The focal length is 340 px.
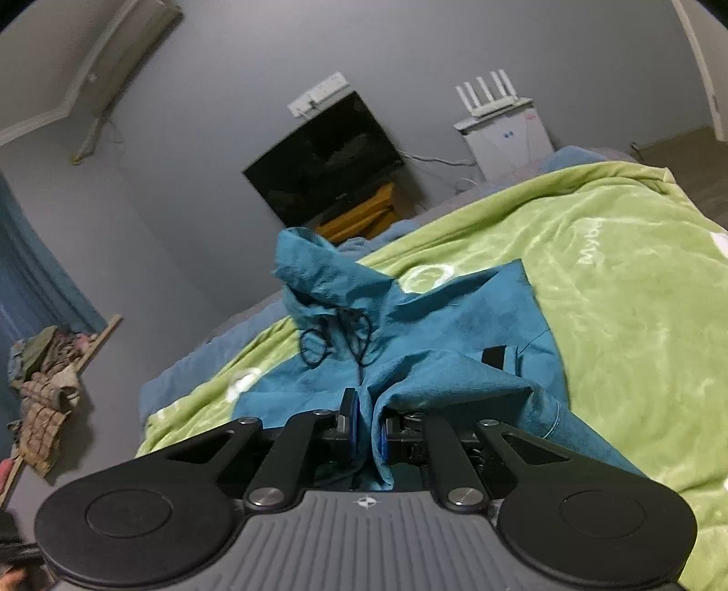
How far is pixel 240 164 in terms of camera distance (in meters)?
1.946

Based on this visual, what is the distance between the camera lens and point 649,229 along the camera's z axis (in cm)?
36.3

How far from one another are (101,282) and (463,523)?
2673 millimetres

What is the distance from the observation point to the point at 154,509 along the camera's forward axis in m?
0.048

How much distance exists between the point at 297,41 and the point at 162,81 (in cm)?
103.3

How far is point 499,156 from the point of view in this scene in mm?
1552

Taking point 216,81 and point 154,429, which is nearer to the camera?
point 154,429

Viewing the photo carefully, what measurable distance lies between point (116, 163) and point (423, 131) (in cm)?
239.0

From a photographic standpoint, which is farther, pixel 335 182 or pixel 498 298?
pixel 335 182

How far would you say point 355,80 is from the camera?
5.116ft

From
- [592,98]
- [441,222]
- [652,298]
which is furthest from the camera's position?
[592,98]

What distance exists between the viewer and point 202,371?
1.038m

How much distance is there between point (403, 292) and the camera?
541 mm

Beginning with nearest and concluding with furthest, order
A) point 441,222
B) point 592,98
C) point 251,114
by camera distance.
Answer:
point 441,222 < point 592,98 < point 251,114

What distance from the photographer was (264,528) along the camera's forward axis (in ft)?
0.166

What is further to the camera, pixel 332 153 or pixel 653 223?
pixel 332 153

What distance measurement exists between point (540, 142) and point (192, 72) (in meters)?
2.156

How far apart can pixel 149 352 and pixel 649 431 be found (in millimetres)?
2596

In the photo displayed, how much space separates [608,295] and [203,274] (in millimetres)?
2743

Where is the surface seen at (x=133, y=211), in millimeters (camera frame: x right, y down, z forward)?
(-1984, -887, 2209)

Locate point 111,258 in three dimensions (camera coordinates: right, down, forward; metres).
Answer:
(-1.947, -0.445, 1.961)

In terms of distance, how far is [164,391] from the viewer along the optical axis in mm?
1017

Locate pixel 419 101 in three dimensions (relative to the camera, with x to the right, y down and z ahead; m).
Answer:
(0.255, -1.187, 1.584)
